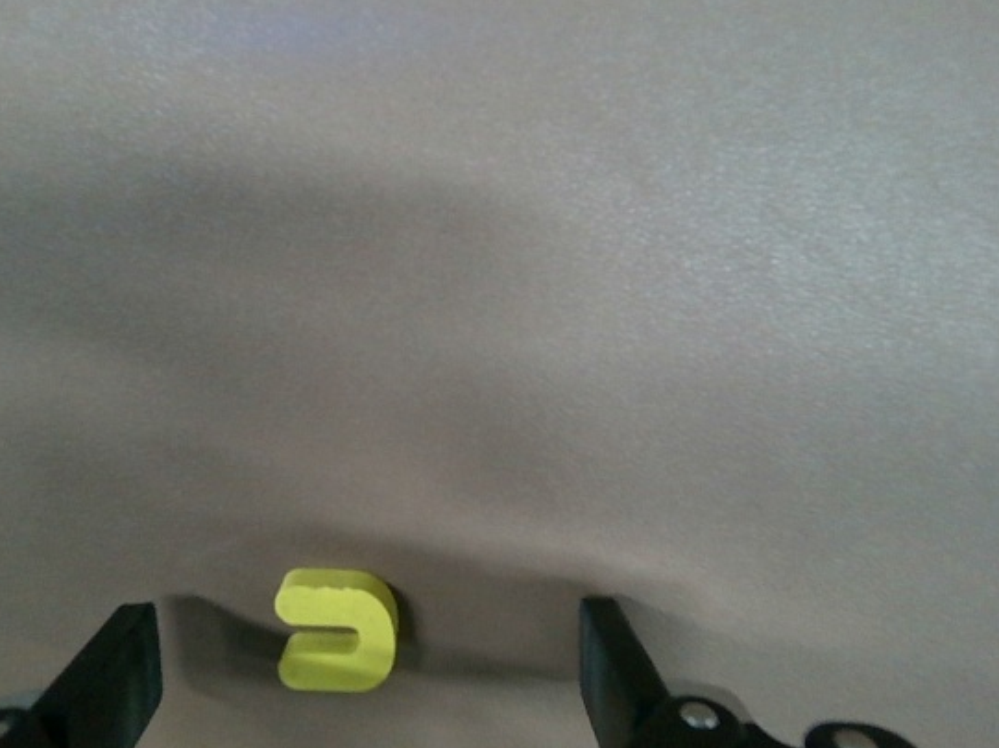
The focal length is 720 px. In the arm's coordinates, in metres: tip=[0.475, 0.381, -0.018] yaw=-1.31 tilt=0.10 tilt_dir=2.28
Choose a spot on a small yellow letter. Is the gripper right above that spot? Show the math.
Small yellow letter: at (337, 628)
Going straight down, the gripper lands at: (370, 610)
Gap right in the image: about -0.005 m
Gap up in the image: about 0.005 m, ignoring height (the point only appears below the landing spot because of the viewpoint)
Image right, in the arm's axes = (cos(yaw), sin(yaw)) = (cos(-1.31), sin(-1.31)) = (0.258, -0.966)
Image up, in the arm's axes = (-sin(yaw), cos(yaw)) = (0.966, 0.258)
Move = gap right * image right + gap up * image up = -0.005 * (0.258, -0.966) + 0.005 * (0.966, 0.258) = (0.004, 0.006) m
New position = tip + move = (0.475, 0.381) + (0.004, 0.006) = (0.479, 0.387) m
Distance to move = sqrt(0.004^2 + 0.006^2) = 0.007 m
Lined up (within 0.02 m)? 0.007 < 0.02, so yes
